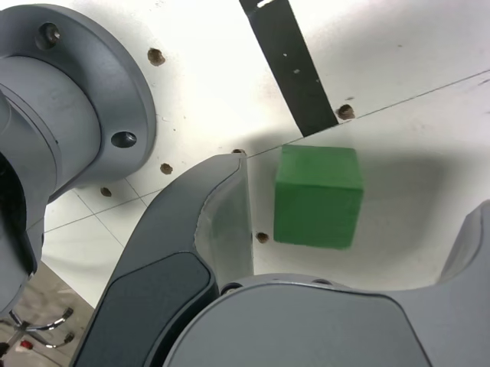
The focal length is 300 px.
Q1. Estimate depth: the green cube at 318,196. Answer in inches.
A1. 5 inches

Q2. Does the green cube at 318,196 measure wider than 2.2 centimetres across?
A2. yes

